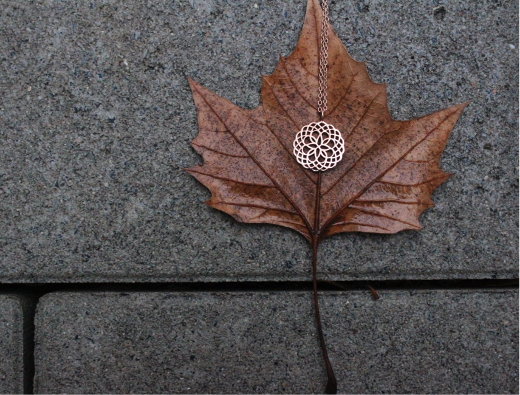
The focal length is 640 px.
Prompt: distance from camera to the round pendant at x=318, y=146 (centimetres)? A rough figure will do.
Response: Looks like 28 centimetres.

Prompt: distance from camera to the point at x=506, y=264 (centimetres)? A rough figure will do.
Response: Looks like 29 centimetres.

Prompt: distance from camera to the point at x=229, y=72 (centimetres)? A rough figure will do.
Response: Looks like 29 centimetres.

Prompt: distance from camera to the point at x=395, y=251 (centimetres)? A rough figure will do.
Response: Looks like 29 centimetres.

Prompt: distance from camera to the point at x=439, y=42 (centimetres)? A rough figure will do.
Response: Looks like 30 centimetres.

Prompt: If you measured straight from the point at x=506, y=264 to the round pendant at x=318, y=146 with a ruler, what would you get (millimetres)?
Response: 105 millimetres or so.

